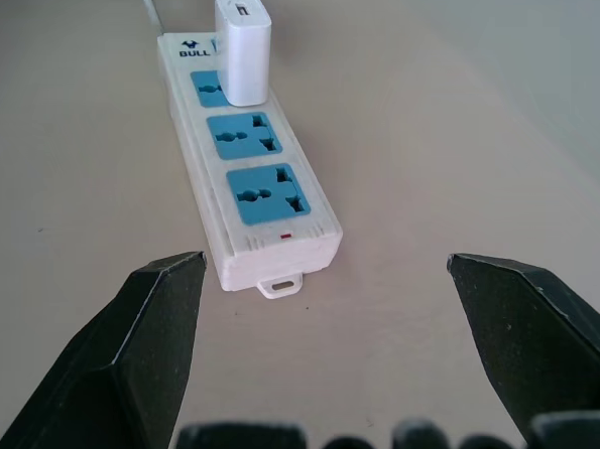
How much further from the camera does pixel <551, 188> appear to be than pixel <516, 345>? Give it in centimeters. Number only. 22.3
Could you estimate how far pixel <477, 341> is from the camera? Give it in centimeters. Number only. 9.1
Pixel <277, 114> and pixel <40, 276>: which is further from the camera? pixel <277, 114>
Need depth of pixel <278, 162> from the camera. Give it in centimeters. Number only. 20.6
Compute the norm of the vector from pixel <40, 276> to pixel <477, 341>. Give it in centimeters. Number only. 18.2
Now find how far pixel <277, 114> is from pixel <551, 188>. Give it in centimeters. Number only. 21.6
